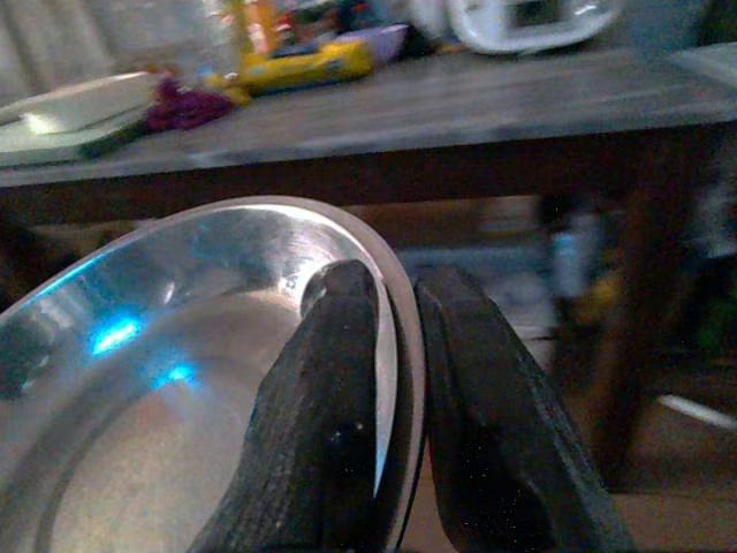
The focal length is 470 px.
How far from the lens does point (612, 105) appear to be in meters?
0.491

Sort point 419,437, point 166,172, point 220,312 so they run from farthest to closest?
point 166,172, point 220,312, point 419,437

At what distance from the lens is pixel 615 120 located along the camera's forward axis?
0.472 meters

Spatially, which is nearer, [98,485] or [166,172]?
[98,485]

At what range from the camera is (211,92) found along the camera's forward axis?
768 millimetres

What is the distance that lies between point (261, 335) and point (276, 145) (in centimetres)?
43.6

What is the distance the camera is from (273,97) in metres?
0.822

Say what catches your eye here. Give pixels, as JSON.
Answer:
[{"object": "steel plate", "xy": [174, 392]}]

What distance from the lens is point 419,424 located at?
0.074 m

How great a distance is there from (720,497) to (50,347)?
1.065 metres

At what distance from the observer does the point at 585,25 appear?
29.79 inches

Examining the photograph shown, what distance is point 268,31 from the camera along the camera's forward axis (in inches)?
37.68

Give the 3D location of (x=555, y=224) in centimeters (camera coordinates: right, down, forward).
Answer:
(41.5, -10.9, 104.1)

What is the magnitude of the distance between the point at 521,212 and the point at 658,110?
626 millimetres

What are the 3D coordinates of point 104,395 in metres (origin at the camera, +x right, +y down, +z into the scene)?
(-0.097, 0.045, 0.171)

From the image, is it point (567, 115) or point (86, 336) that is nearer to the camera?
point (86, 336)

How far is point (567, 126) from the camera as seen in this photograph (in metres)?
0.482

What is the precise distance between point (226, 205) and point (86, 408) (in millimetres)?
89
